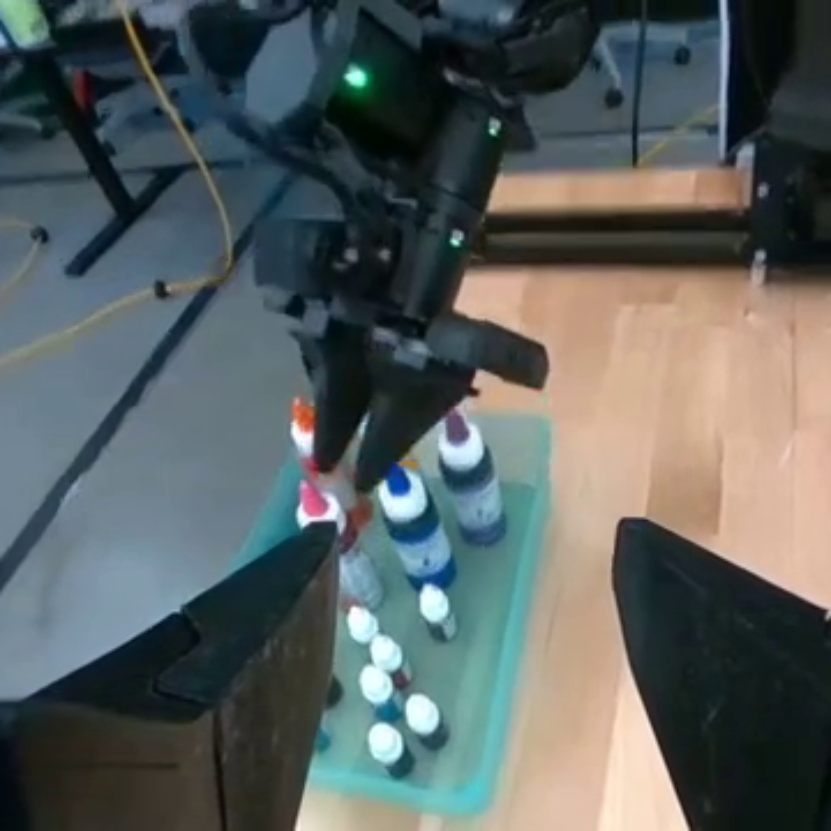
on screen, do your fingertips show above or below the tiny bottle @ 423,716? above
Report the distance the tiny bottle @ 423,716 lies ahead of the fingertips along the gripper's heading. 23.8 cm
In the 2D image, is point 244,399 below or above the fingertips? above
